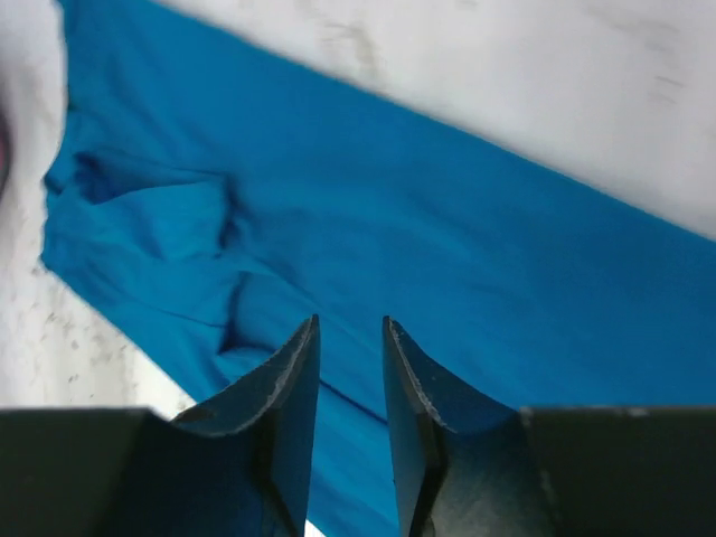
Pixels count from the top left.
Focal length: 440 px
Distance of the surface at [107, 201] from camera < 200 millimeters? Nope
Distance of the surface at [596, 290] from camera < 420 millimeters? Yep
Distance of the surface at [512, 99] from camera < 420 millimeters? Yep
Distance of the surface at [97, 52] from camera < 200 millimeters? Nope
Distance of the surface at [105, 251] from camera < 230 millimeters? Nope
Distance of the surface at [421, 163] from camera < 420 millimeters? Yep
